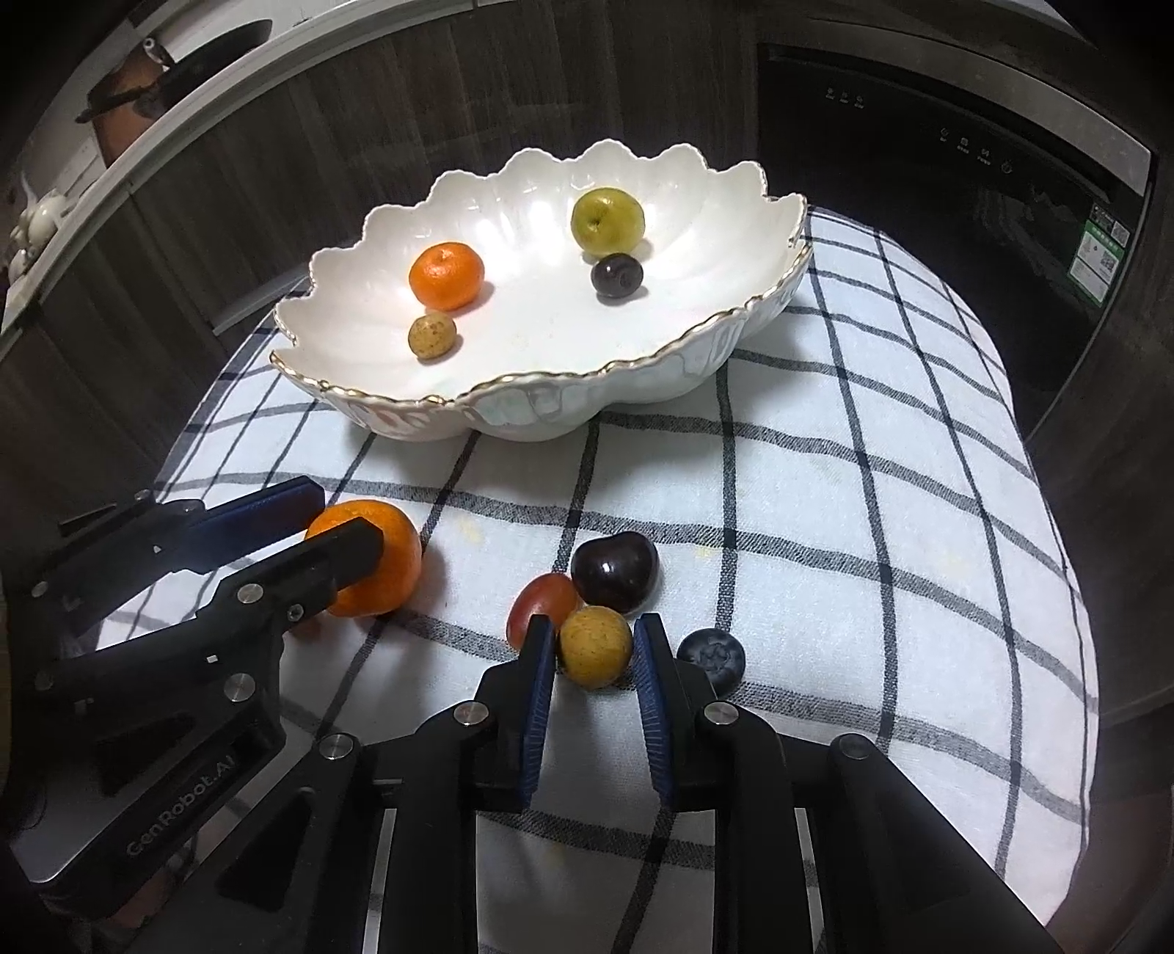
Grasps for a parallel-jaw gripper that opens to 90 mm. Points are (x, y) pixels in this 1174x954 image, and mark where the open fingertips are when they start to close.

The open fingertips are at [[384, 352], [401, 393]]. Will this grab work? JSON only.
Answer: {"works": false, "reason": "misses"}

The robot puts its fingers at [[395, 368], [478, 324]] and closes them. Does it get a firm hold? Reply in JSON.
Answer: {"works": true}

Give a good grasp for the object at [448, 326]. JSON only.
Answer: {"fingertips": [[400, 344], [478, 352]]}

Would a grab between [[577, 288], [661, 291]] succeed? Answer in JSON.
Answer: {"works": true}

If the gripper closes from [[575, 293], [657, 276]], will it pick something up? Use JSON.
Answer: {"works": true}

